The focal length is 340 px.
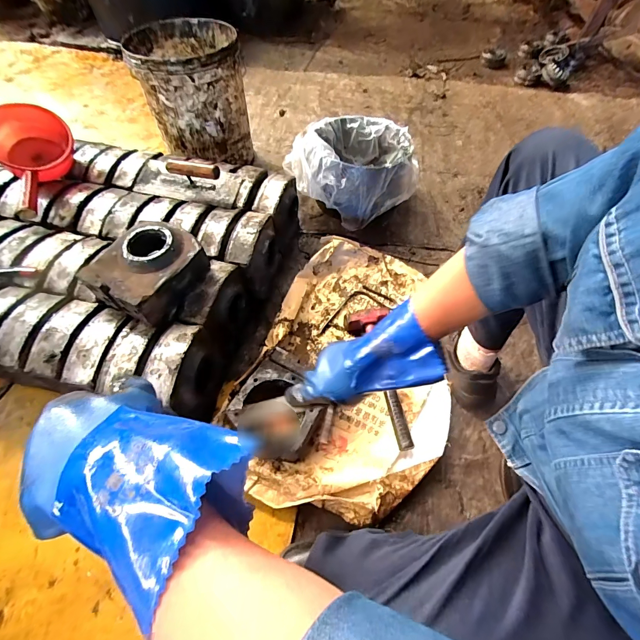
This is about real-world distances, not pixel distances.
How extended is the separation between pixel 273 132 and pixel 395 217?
60.9 centimetres

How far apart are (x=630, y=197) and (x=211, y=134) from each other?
1.044 metres

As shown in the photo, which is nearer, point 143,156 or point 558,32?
point 143,156

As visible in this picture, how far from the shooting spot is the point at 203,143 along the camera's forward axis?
3.312 ft

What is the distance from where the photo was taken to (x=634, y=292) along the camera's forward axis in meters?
0.210

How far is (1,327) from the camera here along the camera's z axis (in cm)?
64.5

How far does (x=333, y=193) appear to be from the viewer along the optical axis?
934 millimetres

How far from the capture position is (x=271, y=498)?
63.9 cm

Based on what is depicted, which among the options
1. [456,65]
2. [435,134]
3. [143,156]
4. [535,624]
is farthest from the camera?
[456,65]

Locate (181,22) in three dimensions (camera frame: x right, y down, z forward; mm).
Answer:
(-389, -840, 954)

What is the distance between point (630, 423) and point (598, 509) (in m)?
0.061

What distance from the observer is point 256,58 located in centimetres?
149.9

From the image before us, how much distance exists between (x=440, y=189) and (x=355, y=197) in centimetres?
34.0

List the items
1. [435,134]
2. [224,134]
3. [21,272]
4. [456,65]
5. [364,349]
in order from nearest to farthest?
[364,349]
[21,272]
[224,134]
[435,134]
[456,65]

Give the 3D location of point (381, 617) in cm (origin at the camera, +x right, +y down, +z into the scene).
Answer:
(3.0, 14.6, 17.2)

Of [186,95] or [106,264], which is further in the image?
[186,95]

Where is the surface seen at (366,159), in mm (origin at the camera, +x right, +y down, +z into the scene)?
(149, -513, 1079)

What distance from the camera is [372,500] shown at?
622mm

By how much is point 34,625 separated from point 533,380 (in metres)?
0.807

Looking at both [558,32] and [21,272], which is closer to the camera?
[21,272]

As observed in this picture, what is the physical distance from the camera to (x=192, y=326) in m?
0.654

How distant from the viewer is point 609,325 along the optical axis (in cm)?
22.0

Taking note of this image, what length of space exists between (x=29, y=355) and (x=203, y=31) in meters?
0.994
